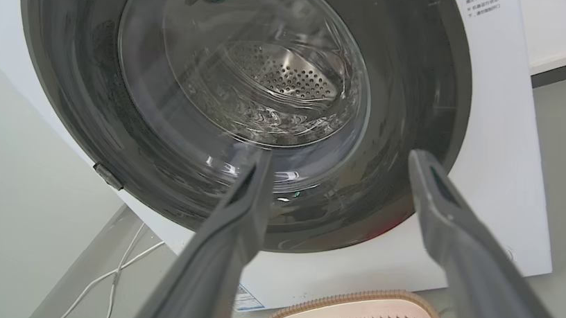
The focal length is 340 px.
Prompt: Find the distance between the spot at x=352, y=170 and the camera. Tell me briefly.
Response: 428 mm from the camera.

Prompt: Estimate depth: the spot at x=394, y=249. Tell me briefly.
Response: 537 mm, roughly.

Prompt: Give me the range from the camera to the spot at x=96, y=50. Answer in a sentence.
Response: The camera is 408 mm from the spot at x=96, y=50.

Prompt: the depth at the spot at x=46, y=265? Tell me briefly.
Response: Maybe 1278 mm.

Prompt: What is the depth value of the spot at x=472, y=48? Tell me briefly.
Response: About 310 mm from the camera.

Prompt: Are the camera and the spot at x=143, y=192 separated by more than 1000 mm? (Y/N)
Response: N

